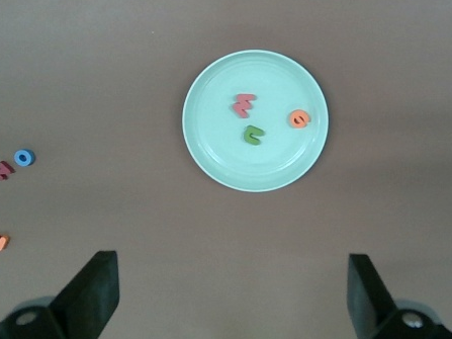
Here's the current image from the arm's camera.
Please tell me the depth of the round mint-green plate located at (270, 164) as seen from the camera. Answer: 570 millimetres
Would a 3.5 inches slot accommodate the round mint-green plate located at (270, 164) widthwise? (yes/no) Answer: no
